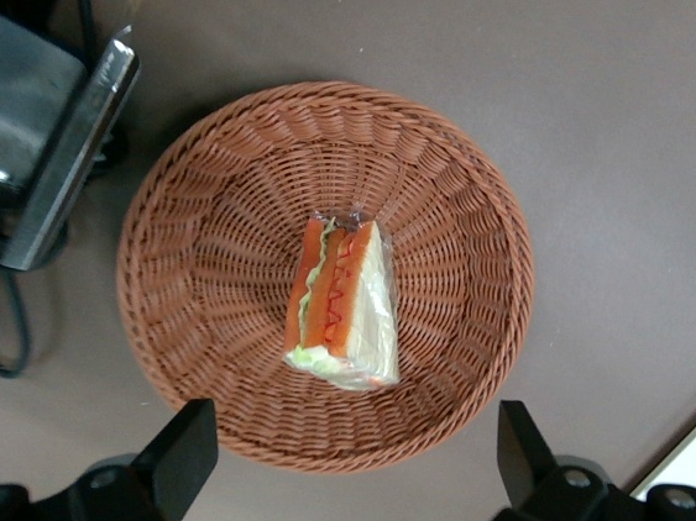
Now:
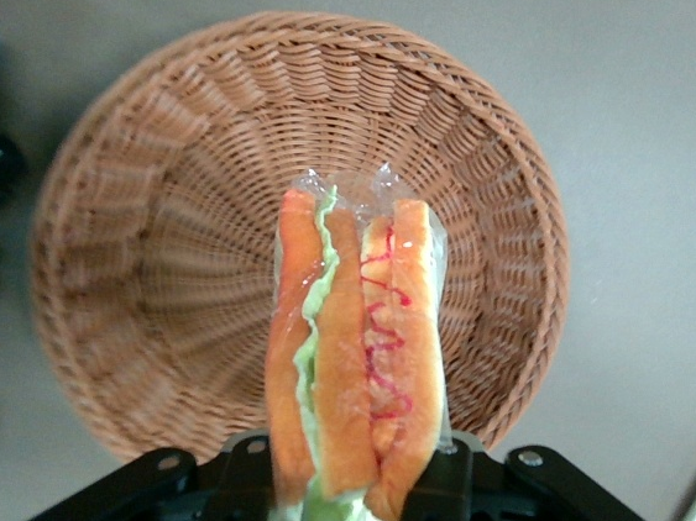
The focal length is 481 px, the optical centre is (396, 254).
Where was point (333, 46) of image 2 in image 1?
[382, 115]
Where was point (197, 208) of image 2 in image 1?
[250, 208]
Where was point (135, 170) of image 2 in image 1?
[211, 174]
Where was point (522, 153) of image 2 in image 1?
[510, 225]
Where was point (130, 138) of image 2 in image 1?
[214, 152]
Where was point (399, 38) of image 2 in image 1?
[436, 120]
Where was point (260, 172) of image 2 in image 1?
[305, 191]
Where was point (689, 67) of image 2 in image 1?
[671, 174]
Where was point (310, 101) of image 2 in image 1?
[356, 144]
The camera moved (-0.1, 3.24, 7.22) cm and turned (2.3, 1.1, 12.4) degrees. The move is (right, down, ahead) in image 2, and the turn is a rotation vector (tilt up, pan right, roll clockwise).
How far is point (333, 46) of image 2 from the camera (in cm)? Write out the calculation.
Same point in image 1: (382, 115)
Lens distortion: small
With the camera's turn undone = (382, 115) rotated by (-2.3, -1.1, -12.4) degrees = (346, 143)
Shift in y = 143 - 46 = 97 px
Pixels from centre = 143 - 254 = -111 px
Depth = (focal length * move down - pixels from centre * move ahead) / shift = (481 * 3.24 - (-111) * 7.22) / 97 = (1558.44 - (-801.42)) / 97 = 2359.86 / 97 = 24.3 cm
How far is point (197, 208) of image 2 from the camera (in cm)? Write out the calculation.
Same point in image 1: (250, 208)
Lens distortion: small
With the camera's turn undone = (250, 208) rotated by (-2.3, -1.1, -12.4) degrees = (236, 261)
Shift in y = 261 - 208 = 53 px
Pixels from centre = 261 - 254 = 7 px
Depth = (focal length * move down - pixels from centre * move ahead) / shift = (481 * 3.24 - 7 * 7.22) / 53 = (1558.44 - 50.54) / 53 = 1507.9 / 53 = 28.5 cm
